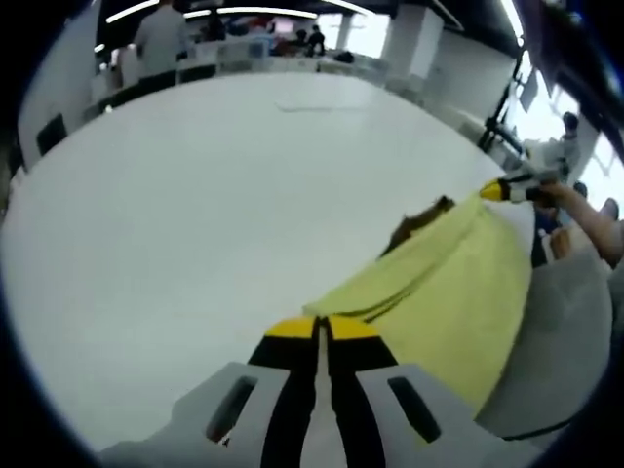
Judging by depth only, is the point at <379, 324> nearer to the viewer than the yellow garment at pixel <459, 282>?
yes
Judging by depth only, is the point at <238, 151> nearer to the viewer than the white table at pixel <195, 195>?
no
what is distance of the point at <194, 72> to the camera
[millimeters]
about 1313 mm
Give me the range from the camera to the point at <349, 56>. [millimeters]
about 2173 mm
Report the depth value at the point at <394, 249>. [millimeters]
about 184 mm
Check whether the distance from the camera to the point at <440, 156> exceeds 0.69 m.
no
